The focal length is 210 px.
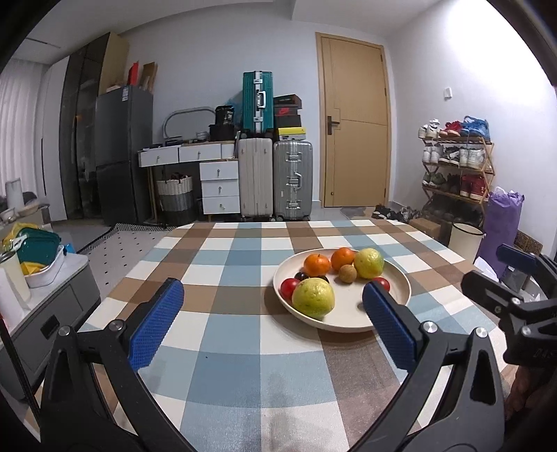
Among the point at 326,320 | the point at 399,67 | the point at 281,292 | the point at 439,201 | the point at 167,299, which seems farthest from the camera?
the point at 399,67

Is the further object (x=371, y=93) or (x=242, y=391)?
(x=371, y=93)

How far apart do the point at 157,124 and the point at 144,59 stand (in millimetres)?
965

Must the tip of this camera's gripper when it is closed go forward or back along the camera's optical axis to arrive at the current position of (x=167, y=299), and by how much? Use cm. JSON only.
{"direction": "back", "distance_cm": 4.4}

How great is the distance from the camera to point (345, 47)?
1846 mm

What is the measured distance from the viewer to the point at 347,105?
2.08m

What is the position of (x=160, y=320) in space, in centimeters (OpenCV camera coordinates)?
(-4.9, 4.5, 7.7)

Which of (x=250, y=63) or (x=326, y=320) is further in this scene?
(x=250, y=63)

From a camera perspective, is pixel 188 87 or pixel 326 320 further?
pixel 188 87

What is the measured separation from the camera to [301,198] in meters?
1.86

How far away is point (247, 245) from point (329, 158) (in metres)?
2.07

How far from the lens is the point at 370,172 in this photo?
7.648 ft

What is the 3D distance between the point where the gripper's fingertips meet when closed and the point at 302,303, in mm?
108

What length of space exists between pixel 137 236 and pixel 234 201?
92.2cm

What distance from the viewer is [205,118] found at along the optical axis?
198.7 centimetres

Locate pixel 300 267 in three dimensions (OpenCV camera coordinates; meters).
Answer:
(0.044, 0.081, 0.339)

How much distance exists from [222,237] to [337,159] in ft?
6.87

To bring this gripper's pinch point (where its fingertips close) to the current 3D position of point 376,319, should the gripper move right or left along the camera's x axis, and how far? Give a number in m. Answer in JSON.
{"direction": "right", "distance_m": 0.050}

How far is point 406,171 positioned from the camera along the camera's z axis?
2075 mm

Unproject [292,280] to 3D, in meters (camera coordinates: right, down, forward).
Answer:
(0.026, 0.081, 0.267)

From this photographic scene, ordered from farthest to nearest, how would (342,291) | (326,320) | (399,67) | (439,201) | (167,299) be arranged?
(399,67), (439,201), (342,291), (326,320), (167,299)

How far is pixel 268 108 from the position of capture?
170.1 cm

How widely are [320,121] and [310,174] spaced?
2.528 feet

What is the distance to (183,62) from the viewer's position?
180.5cm

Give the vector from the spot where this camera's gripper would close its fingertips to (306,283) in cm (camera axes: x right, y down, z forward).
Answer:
(3.8, 3.9, 9.9)

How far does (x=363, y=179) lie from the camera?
235.7 cm

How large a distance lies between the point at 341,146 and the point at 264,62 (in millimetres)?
1284
